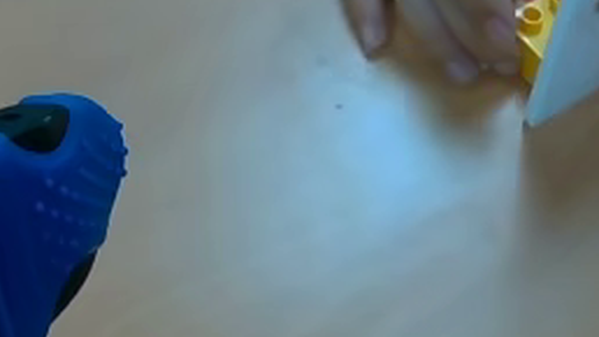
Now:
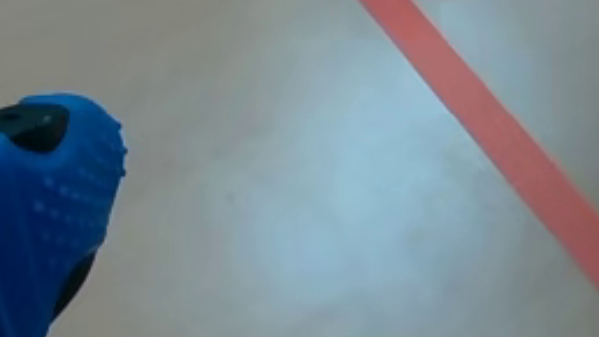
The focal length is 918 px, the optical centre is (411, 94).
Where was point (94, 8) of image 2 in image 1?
out of view
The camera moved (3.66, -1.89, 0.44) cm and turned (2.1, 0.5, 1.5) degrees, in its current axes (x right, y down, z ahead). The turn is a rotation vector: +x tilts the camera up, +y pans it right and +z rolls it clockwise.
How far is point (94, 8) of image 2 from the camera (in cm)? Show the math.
In image 1: out of view, so can't triangulate
Depth ~ 37.4 cm
